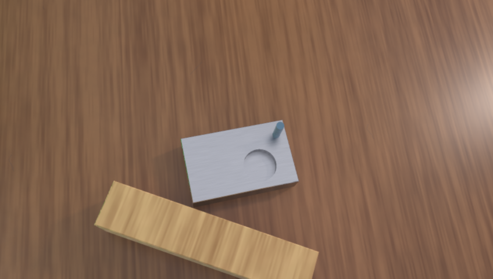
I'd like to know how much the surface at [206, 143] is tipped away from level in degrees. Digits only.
0
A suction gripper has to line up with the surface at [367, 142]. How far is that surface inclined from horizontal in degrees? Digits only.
0
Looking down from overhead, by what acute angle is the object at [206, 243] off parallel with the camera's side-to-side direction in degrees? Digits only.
18
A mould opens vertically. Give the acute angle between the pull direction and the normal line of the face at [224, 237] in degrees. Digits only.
0
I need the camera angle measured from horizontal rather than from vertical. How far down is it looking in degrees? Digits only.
71
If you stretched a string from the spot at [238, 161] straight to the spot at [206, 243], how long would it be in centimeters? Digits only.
8
